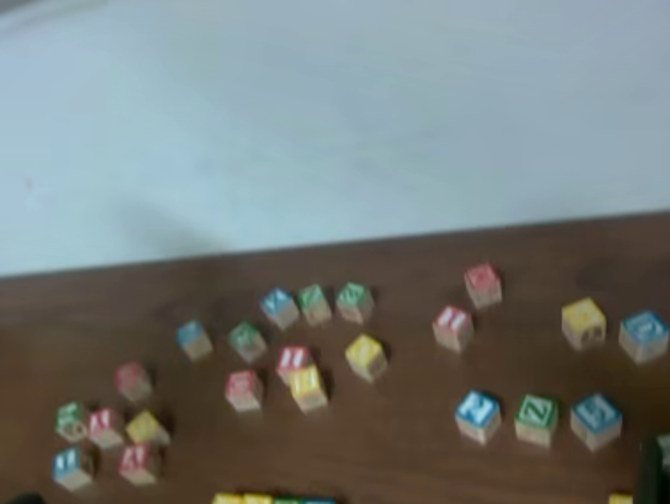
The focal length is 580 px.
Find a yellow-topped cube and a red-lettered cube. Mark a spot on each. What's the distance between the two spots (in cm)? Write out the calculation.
Yellow-topped cube: pixel (585, 320), depth ≈ 54.3 cm
Red-lettered cube: pixel (105, 426), depth ≈ 64.7 cm
Gap across the image ≈ 51.0 cm
Depth gap = 64.7 - 54.3 = 10.4 cm
Total distance = √(gap across the image² + depth gap²) = √(51.0² + 10.4²) = 52.0 cm
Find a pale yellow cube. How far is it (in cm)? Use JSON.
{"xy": [254, 503], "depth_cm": 53.1}
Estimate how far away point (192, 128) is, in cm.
66.8
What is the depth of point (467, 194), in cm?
66.8
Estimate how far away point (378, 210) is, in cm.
71.3
